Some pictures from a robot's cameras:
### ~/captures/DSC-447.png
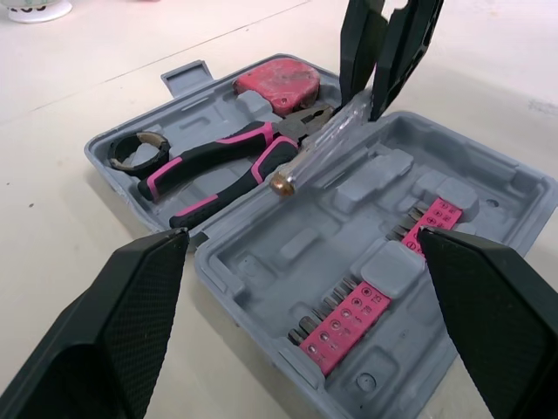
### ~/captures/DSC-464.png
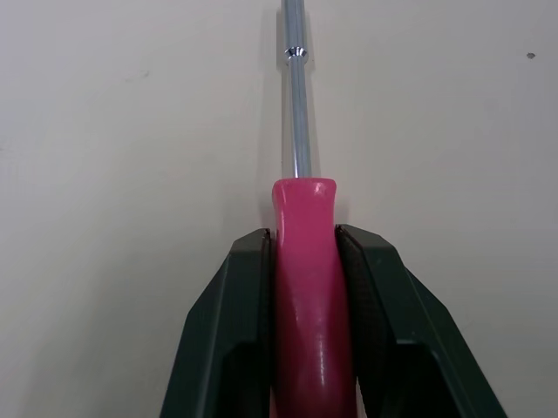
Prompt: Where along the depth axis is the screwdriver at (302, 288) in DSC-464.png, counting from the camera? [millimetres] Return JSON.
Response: {"answer_mm": 78}

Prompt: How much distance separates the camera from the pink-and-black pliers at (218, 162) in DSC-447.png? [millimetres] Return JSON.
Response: {"answer_mm": 233}

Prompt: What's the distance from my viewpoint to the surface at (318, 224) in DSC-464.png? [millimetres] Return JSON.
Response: {"answer_mm": 87}

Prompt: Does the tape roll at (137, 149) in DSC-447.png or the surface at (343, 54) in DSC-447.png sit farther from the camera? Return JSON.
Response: {"answer": "tape roll at (137, 149) in DSC-447.png"}

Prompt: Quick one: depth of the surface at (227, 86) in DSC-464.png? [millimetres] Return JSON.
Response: {"answer_mm": 133}

